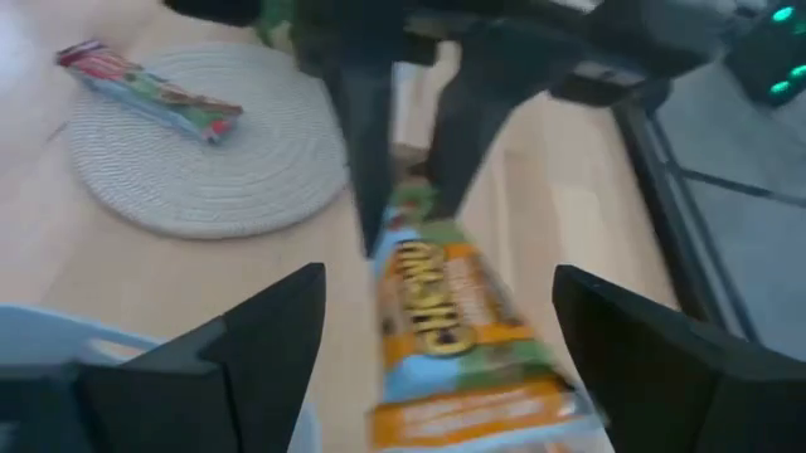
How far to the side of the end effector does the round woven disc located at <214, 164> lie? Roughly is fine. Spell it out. One hundred forty-two millimetres to the left
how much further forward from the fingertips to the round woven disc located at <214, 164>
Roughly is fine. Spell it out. One hundred eighty-six millimetres
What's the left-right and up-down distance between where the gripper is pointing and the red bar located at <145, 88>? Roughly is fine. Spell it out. One hundred ninety-four millimetres to the left, forty-six millimetres up
